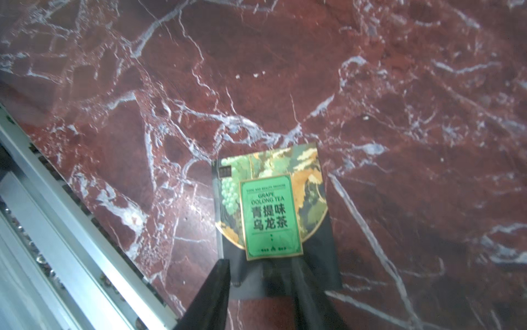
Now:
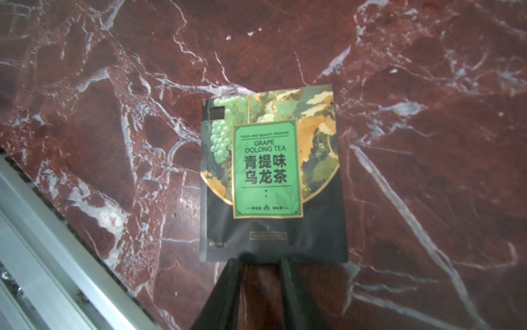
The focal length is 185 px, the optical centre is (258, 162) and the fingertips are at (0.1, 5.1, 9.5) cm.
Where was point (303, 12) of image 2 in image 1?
[299, 62]
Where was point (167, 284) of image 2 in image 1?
[177, 275]
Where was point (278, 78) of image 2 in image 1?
[276, 115]
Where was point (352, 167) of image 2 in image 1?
[328, 191]
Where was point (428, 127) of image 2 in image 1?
[388, 165]
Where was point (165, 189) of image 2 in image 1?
[179, 197]
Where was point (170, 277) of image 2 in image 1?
[180, 269]
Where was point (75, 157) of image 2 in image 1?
[104, 164]
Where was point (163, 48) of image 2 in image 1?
[183, 79]
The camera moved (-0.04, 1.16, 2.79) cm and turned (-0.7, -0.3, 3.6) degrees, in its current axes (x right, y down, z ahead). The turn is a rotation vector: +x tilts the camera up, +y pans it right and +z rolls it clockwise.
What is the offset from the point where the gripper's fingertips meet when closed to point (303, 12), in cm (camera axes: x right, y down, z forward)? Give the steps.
In image 1: (299, 62)
Lens distortion: small
Without the rotation = (299, 62) rotated by (0.7, 0.3, -3.6) degrees = (294, 57)
Parallax in y = 57 - 12 = 45 px
Pixels from centre = 57 - 162 = -105 px
Depth = (focal length * move down - pixels from centre * move ahead) / parallax = (185 * 1.16 - (-105) * 2.79) / 45 = (214.6 - (-292.95)) / 45 = 507.55 / 45 = 11.3 cm
Right of the camera ~ 2.8 cm
Down from the camera ~ -8.5 cm
From the fingertips = (right, down, depth) - fingertips = (2.8, -8.5, 11.3) - (0.1, 5.1, 9.5) = (2.7, -13.6, 1.8) cm
Between the fingers? no
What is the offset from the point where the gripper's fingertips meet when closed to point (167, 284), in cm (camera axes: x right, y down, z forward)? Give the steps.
In image 1: (177, 275)
Lens distortion: small
Without the rotation = (177, 275) rotated by (0.7, 0.3, -3.6) degrees = (186, 276)
Parallax in x = 186 - 167 = 19 px
Pixels from centre = 186 - 258 = -72 px
Depth = (focal length * move right - pixels from centre * move ahead) / parallax = (185 * (-0.04) - (-72) * 2.79) / 19 = (-7.4 - (-200.88)) / 19 = 193.48 / 19 = 10.2 cm
Right of the camera ~ -5.0 cm
Down from the camera ~ 6.3 cm
From the fingertips = (right, down, depth) - fingertips = (-5.0, 6.3, 10.2) - (0.1, 5.1, 9.5) = (-5.1, 1.2, 0.7) cm
Between the fingers? no
